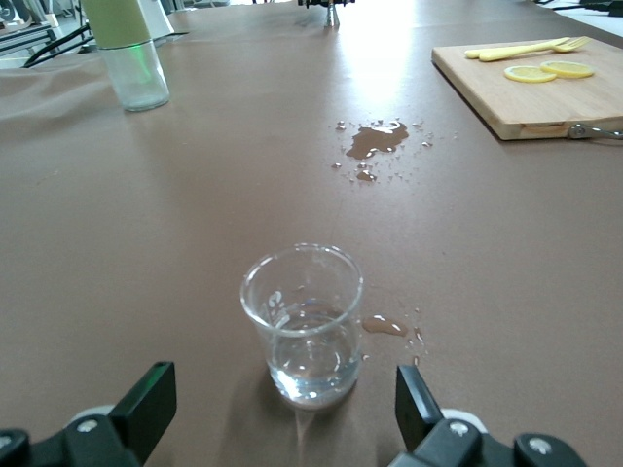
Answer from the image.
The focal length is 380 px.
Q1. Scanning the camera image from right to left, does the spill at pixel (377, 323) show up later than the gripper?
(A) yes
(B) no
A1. B

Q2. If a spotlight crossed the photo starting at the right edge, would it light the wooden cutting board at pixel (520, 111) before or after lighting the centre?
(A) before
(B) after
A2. A

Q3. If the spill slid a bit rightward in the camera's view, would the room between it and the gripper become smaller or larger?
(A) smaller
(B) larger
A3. B

